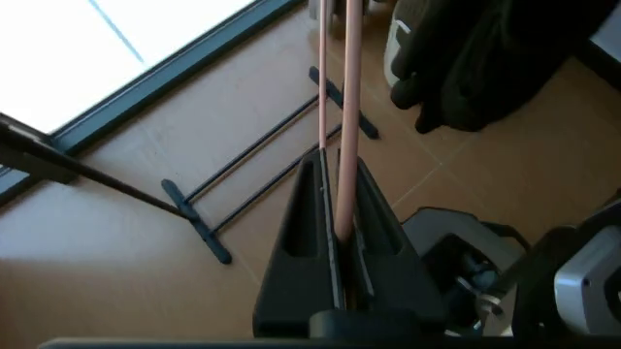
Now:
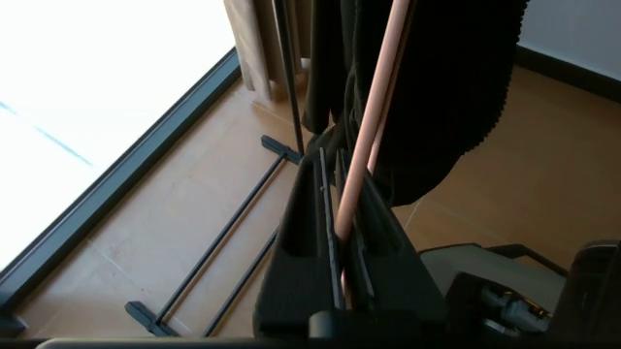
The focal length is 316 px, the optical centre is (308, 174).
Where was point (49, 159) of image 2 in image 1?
[117, 35]
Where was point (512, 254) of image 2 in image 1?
[502, 233]
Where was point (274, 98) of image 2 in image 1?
[333, 33]
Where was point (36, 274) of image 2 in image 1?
[92, 135]
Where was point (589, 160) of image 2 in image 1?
[610, 176]
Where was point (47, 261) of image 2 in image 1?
[102, 126]
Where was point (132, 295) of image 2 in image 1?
[168, 175]
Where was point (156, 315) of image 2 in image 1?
[185, 196]
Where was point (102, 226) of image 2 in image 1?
[151, 109]
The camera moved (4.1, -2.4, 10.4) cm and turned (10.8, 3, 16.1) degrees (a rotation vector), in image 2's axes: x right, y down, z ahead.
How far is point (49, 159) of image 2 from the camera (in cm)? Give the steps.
Match in image 1: (117, 35)
Lens distortion: small
Without the rotation = (117, 35) rotated by (-10.8, -3, -16.1) degrees = (81, 156)
Disparity in x = 81 - 49 = 32 px
Pixels from centre = 81 - 308 = -227 px
Depth = (focal length * move right - pixels from centre * move ahead) / disparity = (316 * 4.1 - (-227) * 10.4) / 32 = (1295.6 - (-2360.8)) / 32 = 3656.4 / 32 = 114.3 cm
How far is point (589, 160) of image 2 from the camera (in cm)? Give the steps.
Match in image 1: (610, 176)
Lens distortion: small
Without the rotation = (610, 176) rotated by (-10.8, -3, -16.1) degrees = (576, 156)
Disparity in x = 576 - 589 = -13 px
Pixels from centre = 576 - 308 = 268 px
Depth = (focal length * move right - pixels from centre * move ahead) / disparity = (316 * 4.1 - 268 * 10.4) / (-13) = (1295.6 - 2787.2) / (-13) = -1491.6 / (-13) = 114.7 cm
